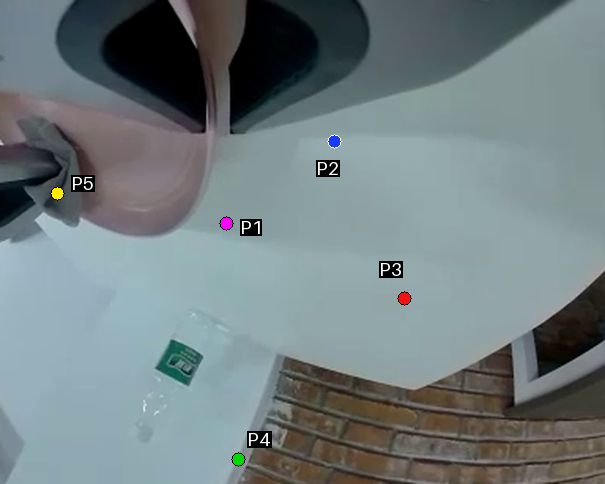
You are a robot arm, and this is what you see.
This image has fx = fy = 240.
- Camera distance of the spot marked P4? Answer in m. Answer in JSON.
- {"answer_m": 0.303}
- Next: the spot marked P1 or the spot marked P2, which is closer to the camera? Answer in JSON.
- {"answer": "spot marked P2"}
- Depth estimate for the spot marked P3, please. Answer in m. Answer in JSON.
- {"answer_m": 0.214}
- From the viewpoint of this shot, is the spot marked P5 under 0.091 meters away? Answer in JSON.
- {"answer": false}
